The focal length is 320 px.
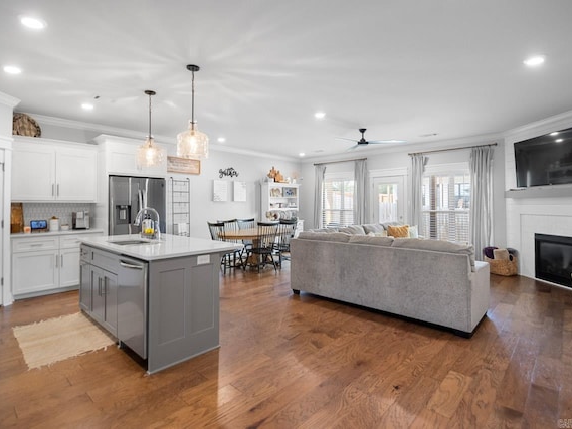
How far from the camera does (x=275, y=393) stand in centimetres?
217

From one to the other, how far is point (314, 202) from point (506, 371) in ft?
22.1

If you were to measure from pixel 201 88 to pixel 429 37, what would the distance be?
96.2 inches

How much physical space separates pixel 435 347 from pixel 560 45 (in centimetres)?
283

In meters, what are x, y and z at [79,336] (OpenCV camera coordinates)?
(-2.00, 1.18, 3.10)

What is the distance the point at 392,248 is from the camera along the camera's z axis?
3.58 metres

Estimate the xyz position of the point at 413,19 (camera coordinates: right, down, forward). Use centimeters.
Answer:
(94, -144, 235)

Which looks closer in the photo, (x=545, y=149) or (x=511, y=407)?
(x=511, y=407)

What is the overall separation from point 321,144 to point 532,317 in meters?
4.84

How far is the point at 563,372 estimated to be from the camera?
2.40 meters

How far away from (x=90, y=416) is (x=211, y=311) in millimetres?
1072

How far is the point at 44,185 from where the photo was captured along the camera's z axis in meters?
4.58

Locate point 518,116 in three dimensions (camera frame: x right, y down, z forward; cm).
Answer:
(357, -151, 490)

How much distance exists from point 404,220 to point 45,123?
6926 millimetres

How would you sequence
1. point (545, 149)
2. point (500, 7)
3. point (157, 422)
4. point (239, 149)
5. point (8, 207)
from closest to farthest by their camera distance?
point (157, 422) < point (500, 7) < point (8, 207) < point (545, 149) < point (239, 149)

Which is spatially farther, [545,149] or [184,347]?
[545,149]

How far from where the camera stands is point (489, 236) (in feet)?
19.9

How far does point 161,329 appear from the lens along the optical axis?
246cm

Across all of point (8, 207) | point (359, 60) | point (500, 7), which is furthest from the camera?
point (8, 207)

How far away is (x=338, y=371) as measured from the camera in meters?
2.46

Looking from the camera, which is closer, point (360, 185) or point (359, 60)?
point (359, 60)

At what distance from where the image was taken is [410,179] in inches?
281

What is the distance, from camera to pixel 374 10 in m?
2.24
